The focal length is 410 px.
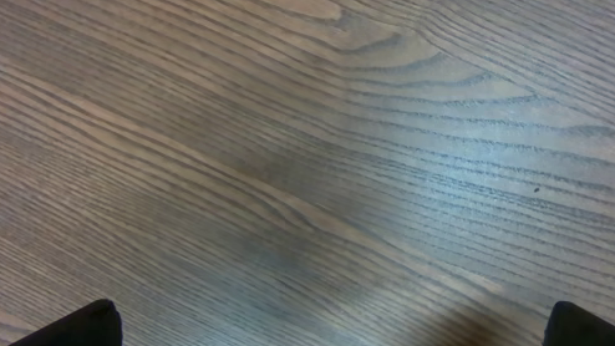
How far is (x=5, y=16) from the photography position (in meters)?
0.280

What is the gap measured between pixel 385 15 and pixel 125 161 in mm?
194

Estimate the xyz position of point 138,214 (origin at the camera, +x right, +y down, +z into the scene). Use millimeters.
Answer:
(-113, 28, 276)

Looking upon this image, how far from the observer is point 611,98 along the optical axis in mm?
239

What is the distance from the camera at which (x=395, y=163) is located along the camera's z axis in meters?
0.255

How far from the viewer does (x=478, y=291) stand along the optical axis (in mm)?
253

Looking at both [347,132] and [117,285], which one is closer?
[347,132]

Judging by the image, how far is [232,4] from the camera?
26.3 cm

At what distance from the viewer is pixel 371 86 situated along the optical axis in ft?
0.837

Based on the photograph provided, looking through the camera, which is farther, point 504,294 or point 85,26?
point 85,26

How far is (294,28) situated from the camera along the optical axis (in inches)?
10.20

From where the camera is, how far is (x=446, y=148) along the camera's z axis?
9.90 inches

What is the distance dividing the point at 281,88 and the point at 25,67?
0.175 metres

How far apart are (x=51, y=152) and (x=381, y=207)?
0.225 metres

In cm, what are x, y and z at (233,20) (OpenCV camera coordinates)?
(-4.7, -9.8, 26.3)

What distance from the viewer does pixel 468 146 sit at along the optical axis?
0.820 feet

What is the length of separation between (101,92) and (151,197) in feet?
0.252

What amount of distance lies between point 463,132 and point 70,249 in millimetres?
274

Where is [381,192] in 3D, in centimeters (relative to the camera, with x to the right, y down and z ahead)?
(4.8, 1.2, 25.7)

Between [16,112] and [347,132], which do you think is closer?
[347,132]

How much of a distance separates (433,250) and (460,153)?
0.064 metres
